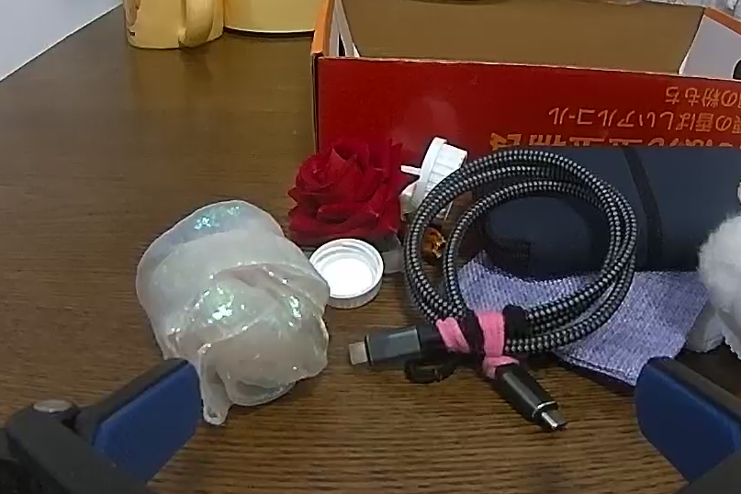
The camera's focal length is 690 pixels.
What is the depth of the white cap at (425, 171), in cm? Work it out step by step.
Physical size ≈ 3.5 cm
Opposite edges: (400, 196), (453, 145)
Size in pixels = √((453 − 400)² + (196 − 145)²) = 74 px
Distance = focal length × physical size ÷ size in pixels = 690 × 3.5 ÷ 74 = 32.6 cm
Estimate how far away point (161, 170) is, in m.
0.376
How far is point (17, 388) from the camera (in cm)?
21.4
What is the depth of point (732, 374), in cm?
24.1
